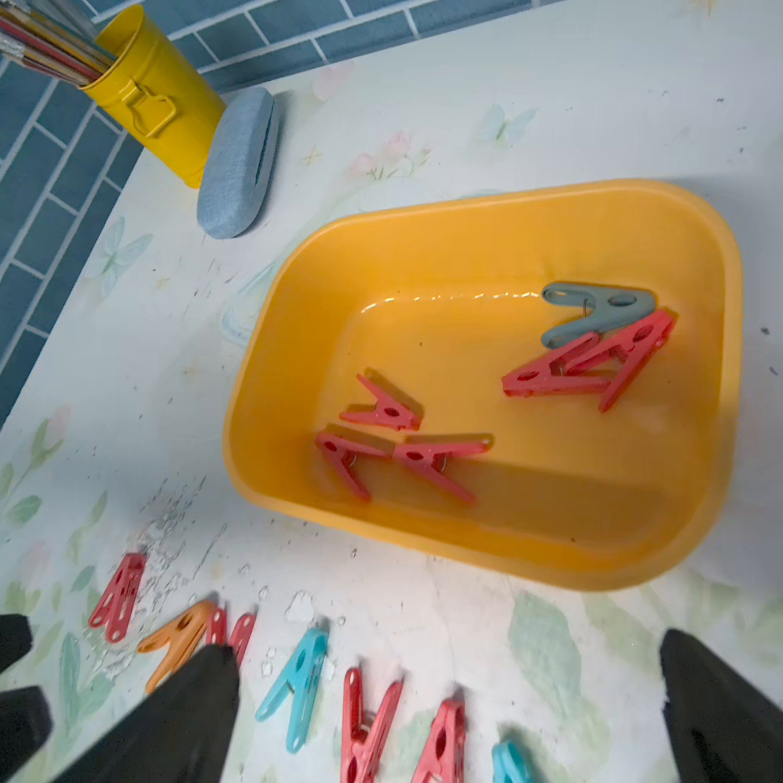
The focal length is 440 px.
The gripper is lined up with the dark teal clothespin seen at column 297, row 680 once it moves 7.8 centimeters left and 14.8 centimeters down.
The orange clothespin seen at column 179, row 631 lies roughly 26.6 centimeters from the fingertips.
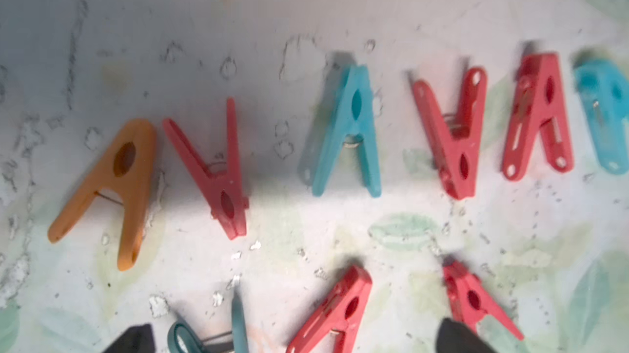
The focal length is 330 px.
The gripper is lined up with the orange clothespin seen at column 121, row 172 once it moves 7.0 centimeters left and 1.8 centimeters up.
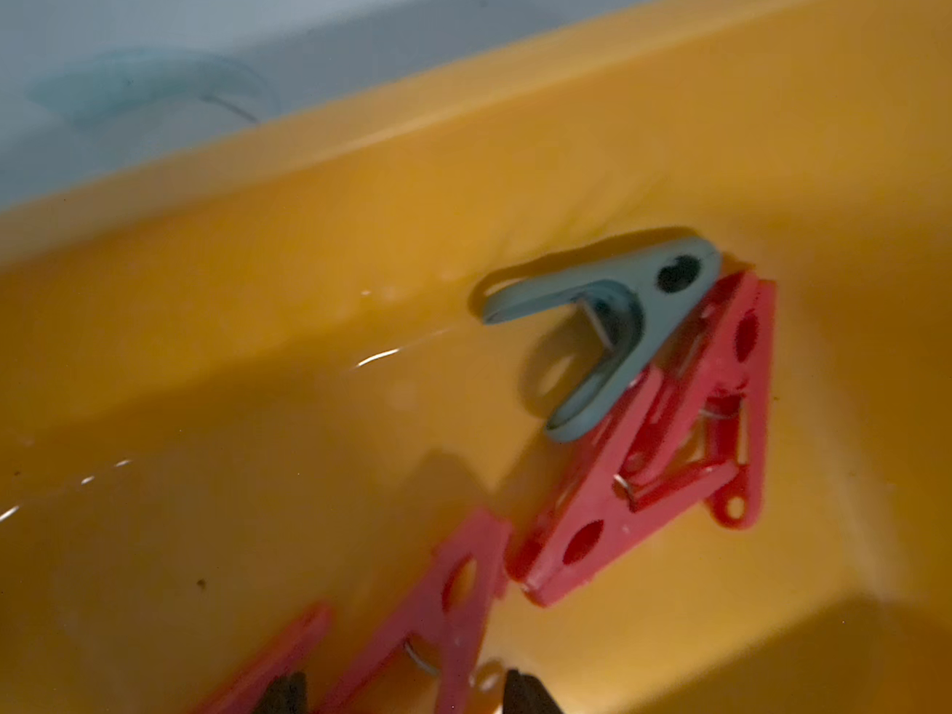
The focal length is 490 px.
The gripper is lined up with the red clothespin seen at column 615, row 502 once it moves 4.7 centimeters right and 2.0 centimeters up.
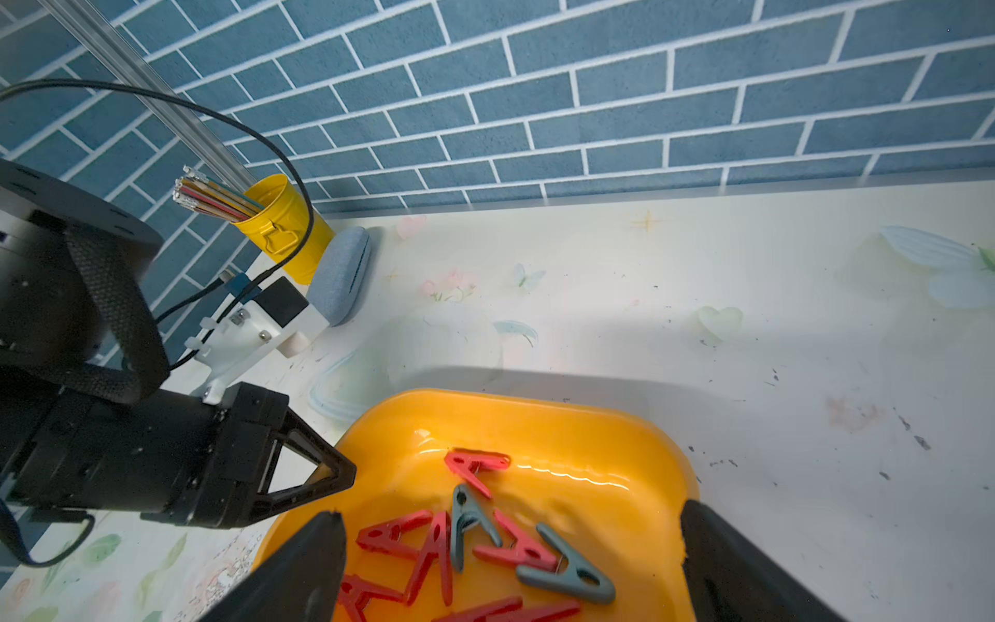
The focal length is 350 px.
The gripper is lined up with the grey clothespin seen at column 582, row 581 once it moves 4.9 centimeters right and 14.4 centimeters down.
